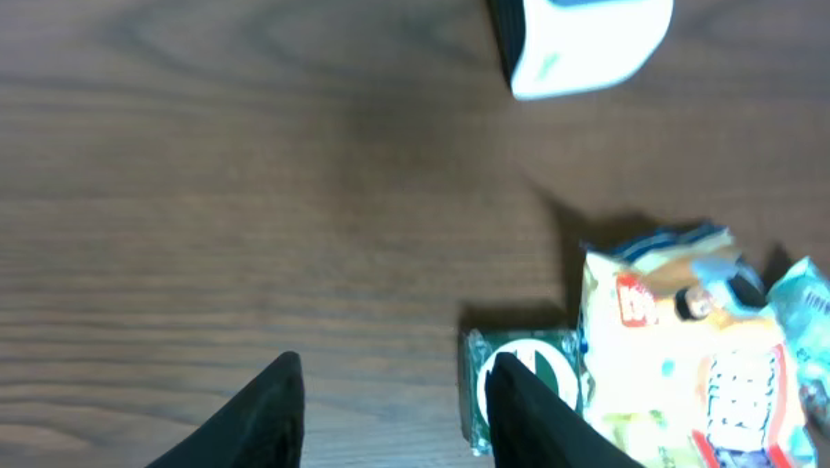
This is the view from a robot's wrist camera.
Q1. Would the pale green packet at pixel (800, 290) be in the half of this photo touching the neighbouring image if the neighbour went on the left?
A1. no

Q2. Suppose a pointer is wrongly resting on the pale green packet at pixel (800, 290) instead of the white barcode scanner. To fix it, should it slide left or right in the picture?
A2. left

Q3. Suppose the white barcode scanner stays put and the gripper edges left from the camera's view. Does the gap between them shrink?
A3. no

